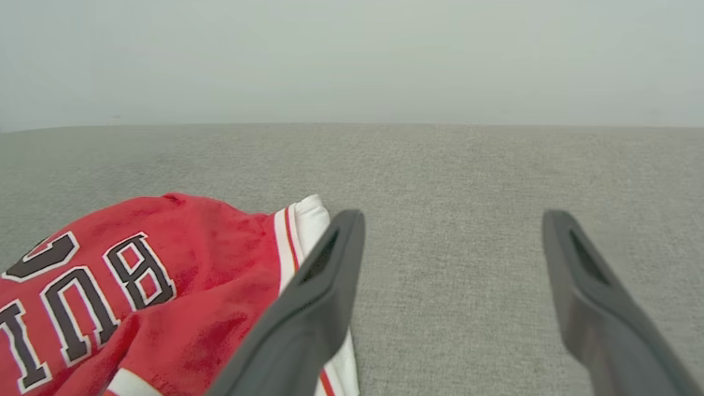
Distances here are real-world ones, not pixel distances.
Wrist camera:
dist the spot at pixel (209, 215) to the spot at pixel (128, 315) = 3.3 in.
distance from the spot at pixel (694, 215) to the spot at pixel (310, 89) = 20.7 in.
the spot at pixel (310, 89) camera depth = 26.9 in.
